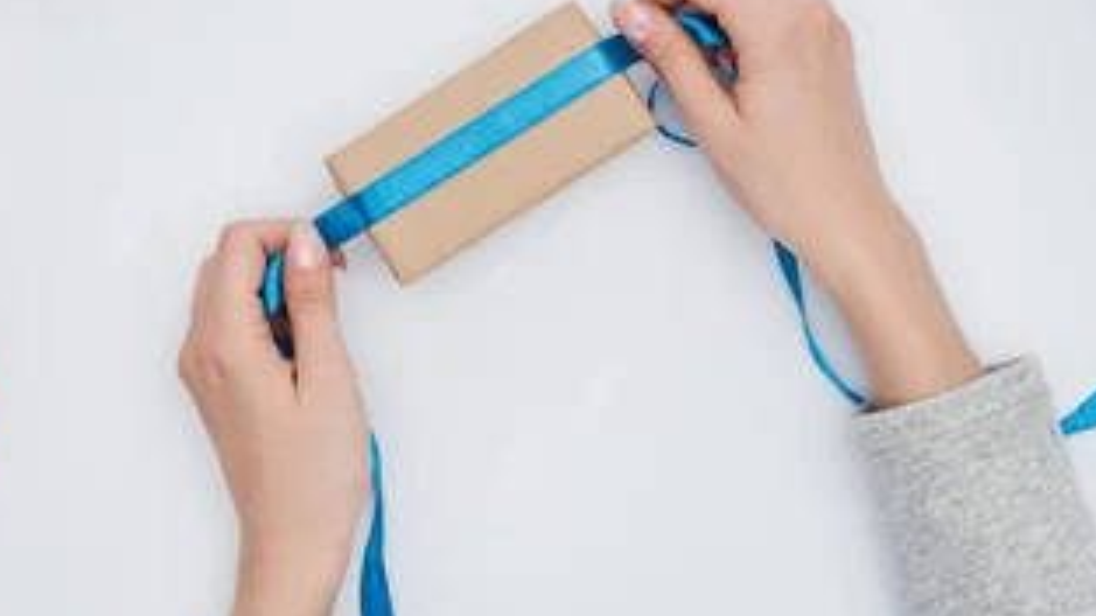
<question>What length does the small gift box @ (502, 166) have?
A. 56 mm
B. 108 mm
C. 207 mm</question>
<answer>B.</answer>
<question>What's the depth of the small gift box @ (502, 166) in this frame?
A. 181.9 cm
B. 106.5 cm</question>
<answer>B.</answer>
